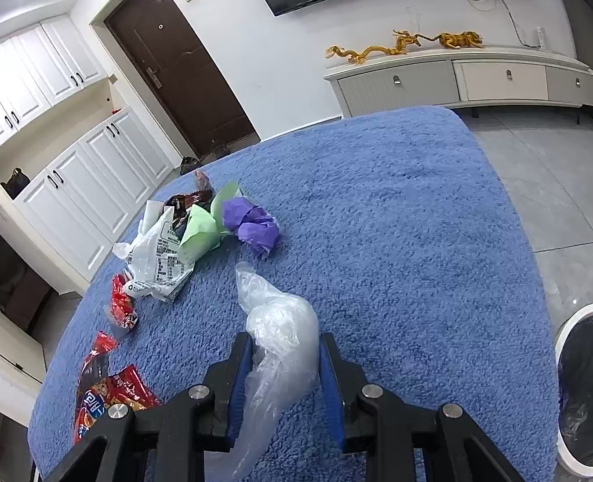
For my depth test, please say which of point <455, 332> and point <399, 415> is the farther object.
Point <455, 332>.

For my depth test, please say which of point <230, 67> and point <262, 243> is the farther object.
Point <230, 67>.

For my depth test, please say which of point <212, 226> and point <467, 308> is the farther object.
Point <212, 226>.

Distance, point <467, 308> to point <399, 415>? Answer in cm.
8.9 cm.

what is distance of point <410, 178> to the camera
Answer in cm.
21.9 cm.

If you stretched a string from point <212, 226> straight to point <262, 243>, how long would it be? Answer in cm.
6.1 cm.

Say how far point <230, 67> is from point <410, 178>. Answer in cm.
164.8 cm.

